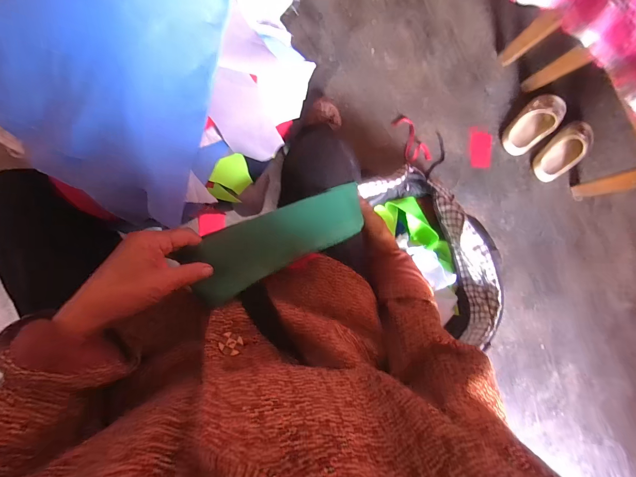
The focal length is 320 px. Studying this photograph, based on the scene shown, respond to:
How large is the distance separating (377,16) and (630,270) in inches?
41.51

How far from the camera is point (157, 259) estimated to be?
11.65 inches

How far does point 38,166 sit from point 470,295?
79.2cm

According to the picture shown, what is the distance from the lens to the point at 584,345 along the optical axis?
94.5 centimetres

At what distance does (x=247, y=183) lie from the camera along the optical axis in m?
0.41

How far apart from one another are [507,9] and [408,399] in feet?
3.72

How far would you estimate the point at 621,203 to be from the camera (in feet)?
3.14

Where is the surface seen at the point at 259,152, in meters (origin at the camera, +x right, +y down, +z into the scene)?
(-0.067, -0.100, 0.371)

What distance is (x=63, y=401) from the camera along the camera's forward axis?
0.841 feet

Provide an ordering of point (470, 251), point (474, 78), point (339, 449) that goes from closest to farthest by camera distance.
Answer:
1. point (339, 449)
2. point (470, 251)
3. point (474, 78)

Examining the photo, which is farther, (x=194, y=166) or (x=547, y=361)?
(x=547, y=361)

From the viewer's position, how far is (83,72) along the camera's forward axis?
0.26 meters

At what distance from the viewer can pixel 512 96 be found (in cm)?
93.0

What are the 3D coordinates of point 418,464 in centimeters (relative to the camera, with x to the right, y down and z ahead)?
(6.6, 14.7, 20.8)

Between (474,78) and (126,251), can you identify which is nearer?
(126,251)

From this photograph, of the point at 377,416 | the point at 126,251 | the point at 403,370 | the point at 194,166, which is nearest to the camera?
the point at 377,416

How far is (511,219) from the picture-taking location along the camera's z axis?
91.4cm

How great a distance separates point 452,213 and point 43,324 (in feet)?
2.25

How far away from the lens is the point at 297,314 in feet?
1.15

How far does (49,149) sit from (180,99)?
12.4 cm

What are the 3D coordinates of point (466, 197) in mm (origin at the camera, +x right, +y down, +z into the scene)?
(427, -118, 919)

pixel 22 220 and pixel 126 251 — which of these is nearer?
pixel 126 251

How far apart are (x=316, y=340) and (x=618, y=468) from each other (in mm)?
1208
